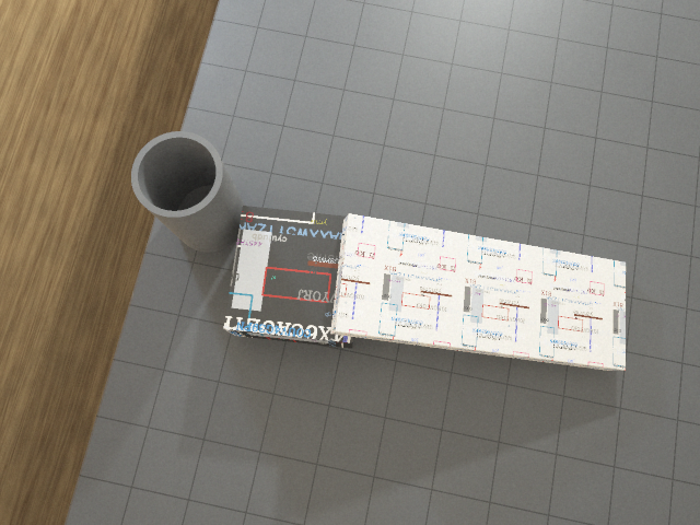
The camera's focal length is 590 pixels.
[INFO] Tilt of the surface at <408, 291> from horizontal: 13 deg
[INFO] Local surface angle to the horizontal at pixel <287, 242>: 0 deg
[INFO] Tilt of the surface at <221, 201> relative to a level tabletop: 90 deg
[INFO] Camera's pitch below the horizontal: 77 deg
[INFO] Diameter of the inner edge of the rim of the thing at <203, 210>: 4.4cm
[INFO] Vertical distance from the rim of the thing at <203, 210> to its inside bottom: 7.8cm
